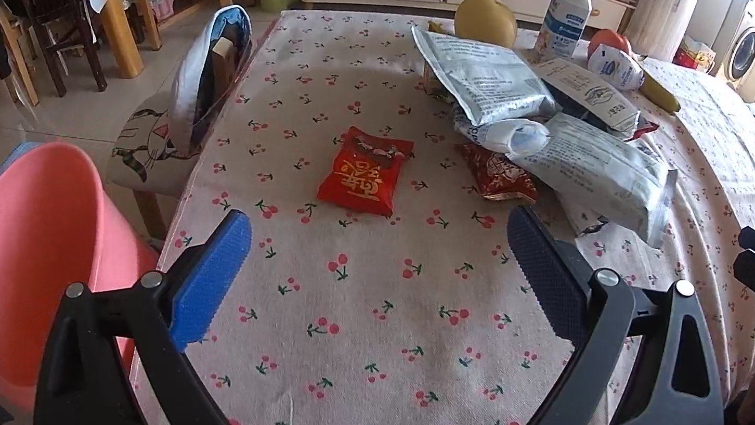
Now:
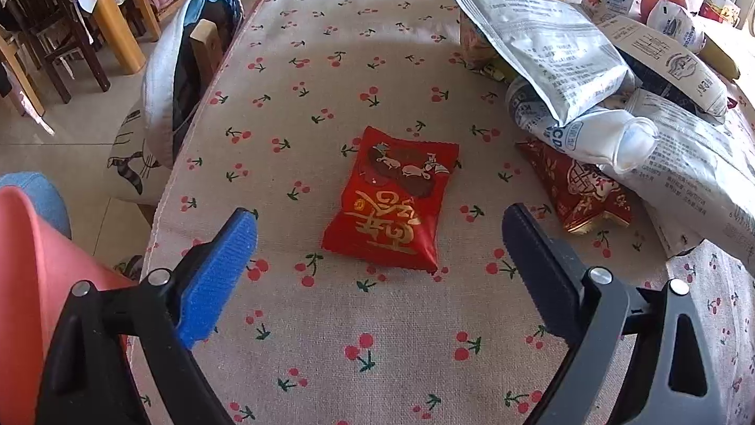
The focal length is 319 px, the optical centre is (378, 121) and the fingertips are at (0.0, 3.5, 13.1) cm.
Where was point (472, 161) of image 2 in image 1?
[423, 154]
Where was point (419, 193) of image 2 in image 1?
[383, 165]
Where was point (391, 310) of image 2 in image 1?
[360, 240]
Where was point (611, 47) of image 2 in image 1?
[537, 80]
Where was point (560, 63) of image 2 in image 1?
[484, 88]
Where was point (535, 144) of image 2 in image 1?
[468, 145]
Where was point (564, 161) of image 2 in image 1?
[486, 154]
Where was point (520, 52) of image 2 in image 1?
[455, 80]
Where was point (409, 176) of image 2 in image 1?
[377, 154]
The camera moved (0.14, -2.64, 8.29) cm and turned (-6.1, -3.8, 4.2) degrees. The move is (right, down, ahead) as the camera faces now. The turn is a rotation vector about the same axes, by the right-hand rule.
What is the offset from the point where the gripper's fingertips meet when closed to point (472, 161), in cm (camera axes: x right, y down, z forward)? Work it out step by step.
In image 1: (423, 154)
Lens distortion: small
With the camera's turn undone = (423, 154) rotated by (6.1, 3.8, -4.2) degrees = (446, 116)
Parallax in y = 116 - 161 = -45 px
Pixels from centre = 116 - 121 = -5 px
Depth = (focal length * move down - pixels from centre * move ahead) / parallax = (319 * (-2.64) - (-5) * 8.29) / (-45) = (-842.16 - (-41.45)) / (-45) = -800.71 / (-45) = 17.8 cm
Right of the camera: about 5.5 cm
Down from the camera: about 2.3 cm
Offset = (right, down, depth) - fingertips = (5.5, 2.3, 17.8) - (0.0, 3.5, 13.1) = (5.5, -1.2, 4.7) cm
Between the fingers? no
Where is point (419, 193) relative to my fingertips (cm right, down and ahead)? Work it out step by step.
In image 1: (383, 165)
Lens distortion: small
With the camera's turn undone = (383, 165) rotated by (6.1, 3.8, -4.2) degrees = (406, 130)
Parallax in y = 130 - 193 = -63 px
Pixels from centre = 130 - 121 = 9 px
Depth = (focal length * move down - pixels from centre * move ahead) / parallax = (319 * (-2.64) - 9 * 8.29) / (-63) = (-842.16 - 74.61) / (-63) = -916.77 / (-63) = 14.6 cm
Right of the camera: about 2.0 cm
Down from the camera: about 3.4 cm
Offset = (right, down, depth) - fingertips = (2.0, 3.4, 14.6) - (0.0, 3.5, 13.1) = (2.0, -0.1, 1.5) cm
Between the fingers? maybe
